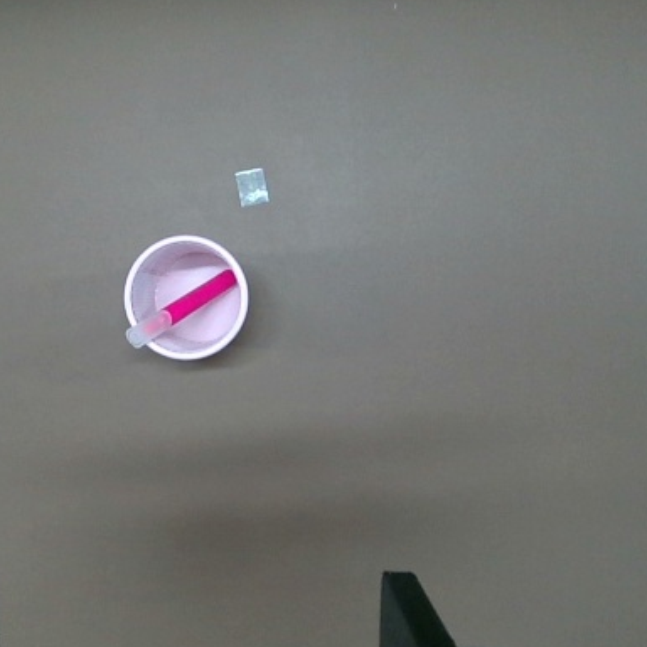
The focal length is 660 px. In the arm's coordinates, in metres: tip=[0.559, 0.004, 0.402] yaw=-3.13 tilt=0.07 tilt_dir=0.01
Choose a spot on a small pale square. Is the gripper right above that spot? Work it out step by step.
Small pale square: at (255, 186)
Where the gripper would land: (255, 368)
Gap right in the image ≈ 0.003 m
Gap up in the image ≈ 0.158 m
Image right, in the arm's axes = (cos(yaw), sin(yaw)) = (cos(-3.13), sin(-3.13)) = (-1.000, -0.012)
Image up, in the arm's axes = (-sin(yaw), cos(yaw)) = (0.012, -1.000)
Move = gap right · image right + gap up · image up = 0.003 · (-1.000, -0.012) + 0.158 · (0.012, -1.000) = (-0.001, -0.158) m
Goal = tip + move = (0.559, 0.004) + (-0.001, -0.158) = (0.558, -0.154) m
Distance to move = √((-0.001)² + (-0.158)²) = 0.158 m
Lined up (within 0.02 m)? 0.158 ≥ 0.02, so no
